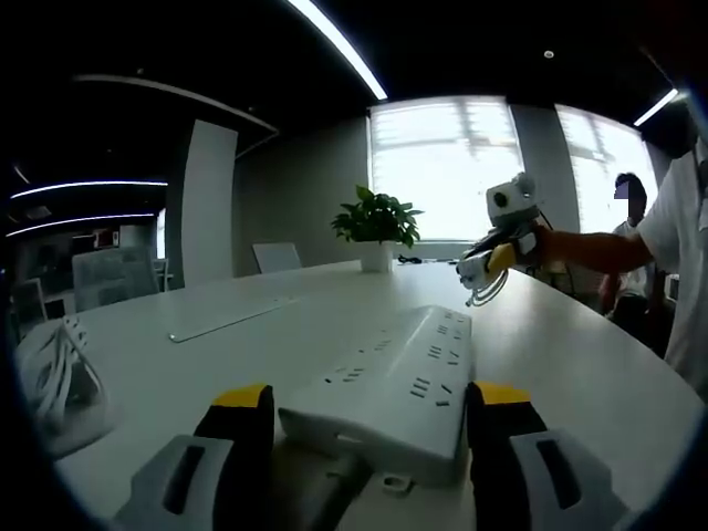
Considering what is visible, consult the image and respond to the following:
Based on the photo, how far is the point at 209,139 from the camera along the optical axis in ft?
6.535

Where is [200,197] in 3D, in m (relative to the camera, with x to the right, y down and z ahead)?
(-1.886, -0.926, 2.080)

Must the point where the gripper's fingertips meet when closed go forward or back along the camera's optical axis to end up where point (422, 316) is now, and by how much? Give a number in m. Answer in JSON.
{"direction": "forward", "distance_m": 0.099}

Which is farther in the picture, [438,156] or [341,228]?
[438,156]

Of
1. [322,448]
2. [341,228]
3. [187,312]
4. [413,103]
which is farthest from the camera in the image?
[413,103]

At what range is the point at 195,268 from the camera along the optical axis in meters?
2.114

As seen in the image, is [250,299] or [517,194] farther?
[250,299]

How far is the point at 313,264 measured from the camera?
2940 millimetres

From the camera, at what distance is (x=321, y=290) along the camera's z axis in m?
0.574

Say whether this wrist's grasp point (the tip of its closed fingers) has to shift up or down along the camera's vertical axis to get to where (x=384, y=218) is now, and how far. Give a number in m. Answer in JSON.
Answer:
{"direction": "up", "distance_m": 0.298}

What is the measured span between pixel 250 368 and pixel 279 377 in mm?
34

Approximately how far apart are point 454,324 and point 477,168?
248.4 cm

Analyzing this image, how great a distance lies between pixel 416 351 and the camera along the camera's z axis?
0.498 ft

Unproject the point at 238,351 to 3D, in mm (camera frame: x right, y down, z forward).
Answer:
(-134, 78, 213)

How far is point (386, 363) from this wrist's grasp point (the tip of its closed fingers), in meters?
0.020

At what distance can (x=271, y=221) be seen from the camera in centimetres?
311.4

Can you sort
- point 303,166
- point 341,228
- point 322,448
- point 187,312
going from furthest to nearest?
point 303,166 → point 341,228 → point 187,312 → point 322,448

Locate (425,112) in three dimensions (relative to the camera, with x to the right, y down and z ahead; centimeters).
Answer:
(71.0, -193.7, 215.7)

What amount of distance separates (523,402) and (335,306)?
0.352m

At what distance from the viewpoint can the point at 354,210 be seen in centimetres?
94.4

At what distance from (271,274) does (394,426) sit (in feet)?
3.351

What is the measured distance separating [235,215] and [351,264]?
309.5 centimetres

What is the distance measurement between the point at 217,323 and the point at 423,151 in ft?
8.580

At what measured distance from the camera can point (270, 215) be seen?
10.207ft

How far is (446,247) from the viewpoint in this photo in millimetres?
2281

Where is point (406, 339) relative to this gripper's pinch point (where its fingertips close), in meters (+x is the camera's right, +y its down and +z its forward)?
(0.035, -0.004, 0.048)
